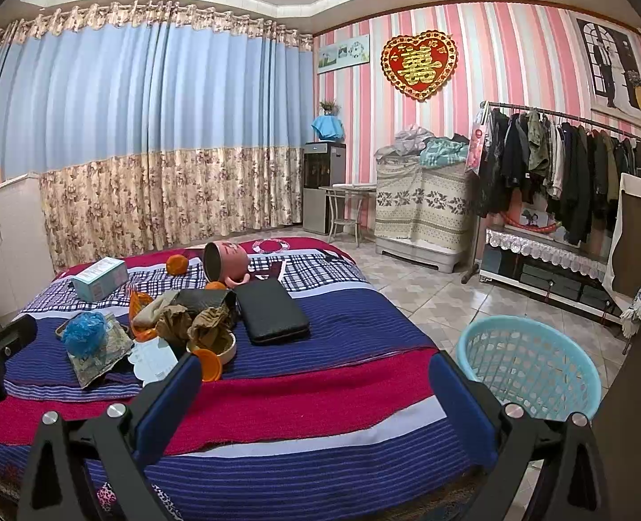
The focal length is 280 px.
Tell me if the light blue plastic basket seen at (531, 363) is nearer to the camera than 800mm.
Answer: yes
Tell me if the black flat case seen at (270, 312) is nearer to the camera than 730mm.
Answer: yes
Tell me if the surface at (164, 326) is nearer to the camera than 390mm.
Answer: yes
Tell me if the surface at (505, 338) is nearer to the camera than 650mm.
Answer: yes
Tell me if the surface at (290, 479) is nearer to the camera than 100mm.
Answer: no
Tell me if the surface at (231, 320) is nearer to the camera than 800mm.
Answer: yes
